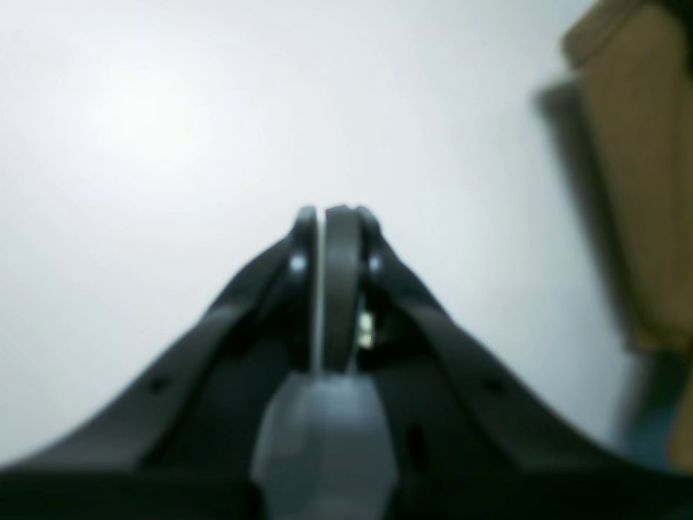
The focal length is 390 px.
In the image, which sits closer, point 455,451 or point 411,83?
point 455,451

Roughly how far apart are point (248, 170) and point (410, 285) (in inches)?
2.29

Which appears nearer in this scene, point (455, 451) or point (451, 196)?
point (455, 451)

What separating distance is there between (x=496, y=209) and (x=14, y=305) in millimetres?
146

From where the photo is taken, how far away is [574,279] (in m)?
0.14

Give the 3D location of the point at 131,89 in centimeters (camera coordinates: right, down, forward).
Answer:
(-5.8, -4.6, 10.3)

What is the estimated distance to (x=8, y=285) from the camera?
100 mm

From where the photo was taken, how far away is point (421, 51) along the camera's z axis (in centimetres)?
12.2

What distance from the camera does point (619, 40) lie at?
0.12 meters

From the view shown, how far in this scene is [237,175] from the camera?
0.11 metres

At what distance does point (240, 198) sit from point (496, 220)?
0.273ft

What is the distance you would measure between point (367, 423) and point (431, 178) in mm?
81

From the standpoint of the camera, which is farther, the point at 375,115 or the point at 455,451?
the point at 375,115

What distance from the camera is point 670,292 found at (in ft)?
0.46

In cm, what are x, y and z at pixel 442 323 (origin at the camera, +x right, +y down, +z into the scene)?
(1.9, 1.2, 7.8)

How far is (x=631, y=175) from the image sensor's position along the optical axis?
0.427 ft

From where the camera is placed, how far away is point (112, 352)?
0.11 metres
